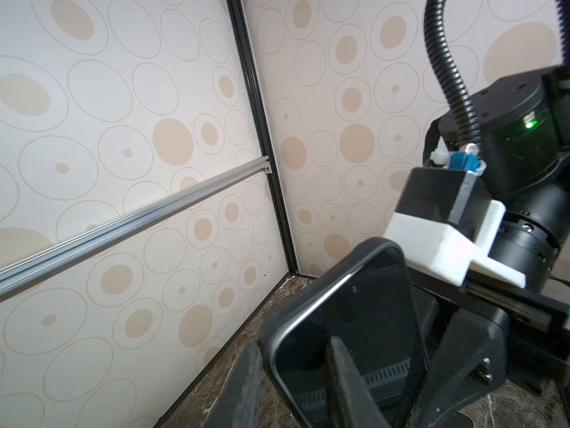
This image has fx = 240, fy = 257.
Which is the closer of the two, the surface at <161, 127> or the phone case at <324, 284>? the phone case at <324, 284>
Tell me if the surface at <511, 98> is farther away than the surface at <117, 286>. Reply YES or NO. NO
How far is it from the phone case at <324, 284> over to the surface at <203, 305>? 68.1 centimeters
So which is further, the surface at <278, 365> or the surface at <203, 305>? the surface at <203, 305>
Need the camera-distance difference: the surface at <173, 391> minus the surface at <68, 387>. 16.2 centimeters
